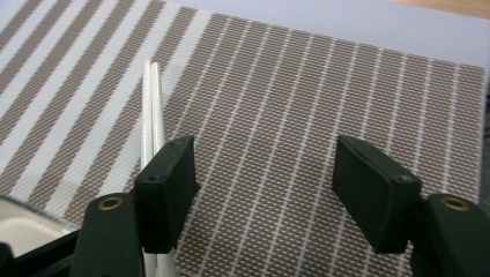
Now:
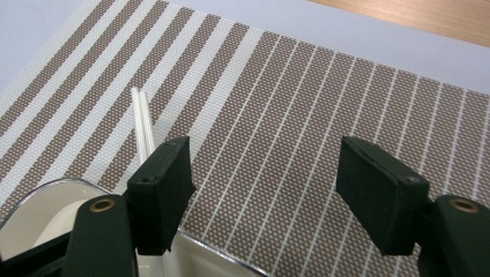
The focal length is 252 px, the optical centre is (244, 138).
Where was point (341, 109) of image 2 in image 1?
[326, 99]
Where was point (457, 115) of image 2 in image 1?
[450, 97]
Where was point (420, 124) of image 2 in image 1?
[410, 109]
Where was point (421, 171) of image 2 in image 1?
[416, 159]
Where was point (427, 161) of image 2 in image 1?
[421, 148]
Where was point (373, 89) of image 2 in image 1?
[359, 75]
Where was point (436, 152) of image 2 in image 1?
[430, 138]
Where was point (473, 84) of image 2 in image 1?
[464, 62]
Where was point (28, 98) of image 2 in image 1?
out of view
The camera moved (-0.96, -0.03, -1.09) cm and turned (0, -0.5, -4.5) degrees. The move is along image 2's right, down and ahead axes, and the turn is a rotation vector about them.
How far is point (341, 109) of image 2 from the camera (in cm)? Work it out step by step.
In image 1: (326, 99)
Lens distortion: small
Corrected for the turn = (326, 99) rotated by (0, 0.5, 4.5) degrees = (331, 106)
Disparity in x = 331 - 341 = -10 px
Pixels from centre = 331 - 244 = 87 px
Depth = (focal length × move right - pixels from centre × move ahead) / disparity = (252 × (-0.96) - 87 × (-1.09)) / (-10) = (-241.92 - (-94.83)) / (-10) = -147.09 / (-10) = 14.7 cm
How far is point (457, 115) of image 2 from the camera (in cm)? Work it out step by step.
In image 1: (450, 97)
Lens distortion: small
Corrected for the turn = (450, 97) rotated by (0, 0.5, 4.5) degrees = (456, 113)
Disparity in y = 113 - 115 = -2 px, too small to triangulate
Depth ≈ 14.0 cm
